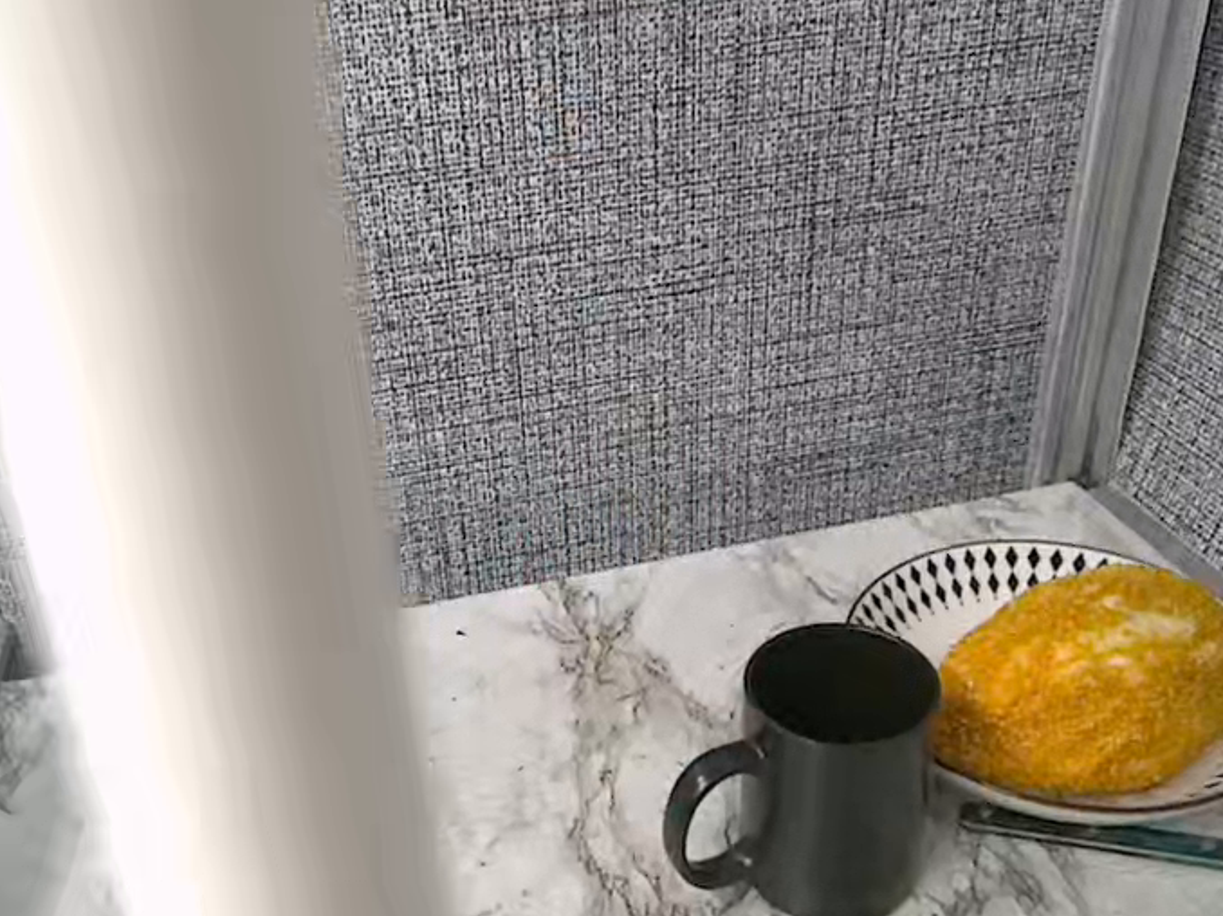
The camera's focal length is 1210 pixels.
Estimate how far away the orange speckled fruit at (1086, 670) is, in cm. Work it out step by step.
Actual size ~ 10.2 cm
Edges: (1086, 572), (1086, 796)
Apparent size = 796 - 572 = 224 px
Depth = focal length * actual size / apparent size = 1210 * 10.2 / 224 = 55.1 cm
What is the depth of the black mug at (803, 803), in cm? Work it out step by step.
Actual size ~ 12.1 cm
Edges: (770, 904), (862, 629)
Apparent size = sqrt((862 - 770)**2 + (904 - 629)**2) = 290 px
Depth = focal length * actual size / apparent size = 1210 * 12.1 / 290 = 50.5 cm
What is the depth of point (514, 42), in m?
0.668
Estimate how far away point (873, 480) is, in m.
0.854
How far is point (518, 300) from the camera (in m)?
0.741
